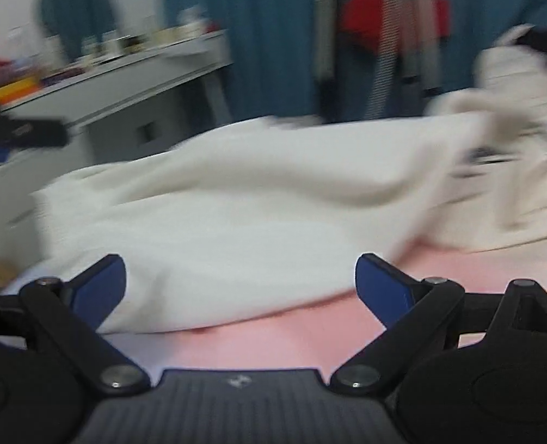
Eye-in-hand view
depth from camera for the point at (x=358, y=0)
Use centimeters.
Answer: Maybe 134 cm.
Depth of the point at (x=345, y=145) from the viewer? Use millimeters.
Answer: Maybe 392 mm.
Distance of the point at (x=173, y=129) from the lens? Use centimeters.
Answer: The point at (x=173, y=129) sits about 217 cm away.
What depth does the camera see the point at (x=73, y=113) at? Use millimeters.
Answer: Maybe 1279 mm.
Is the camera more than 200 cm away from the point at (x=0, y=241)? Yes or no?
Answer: No
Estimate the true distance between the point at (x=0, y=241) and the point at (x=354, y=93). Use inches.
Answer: Just about 57 in.
